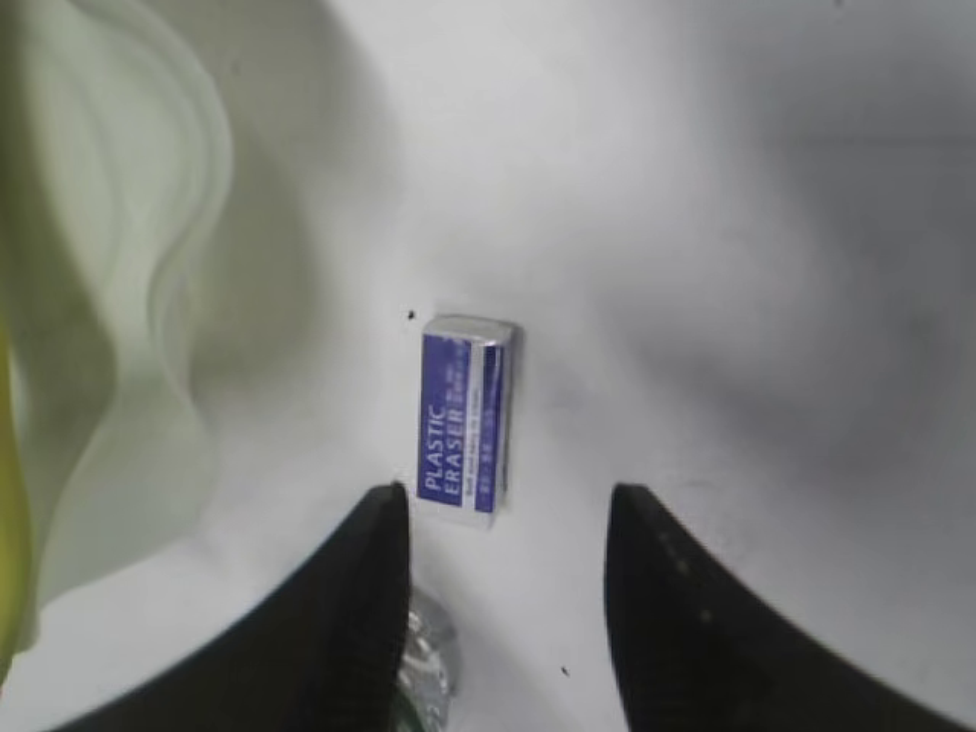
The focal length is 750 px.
Would you mind estimating how wide the blue-and-white eraser at pixel (465,374) is? (Unit: cm)
2.2 cm
Camera distance of the blue-and-white eraser at pixel (465,374)?
1: 18.3 cm
2: 30.9 cm
1
What's the physical length of the blue-and-white eraser at pixel (465,374)?
1: 1.4 cm
2: 3.4 cm
3: 2.2 cm
4: 5.2 cm
4
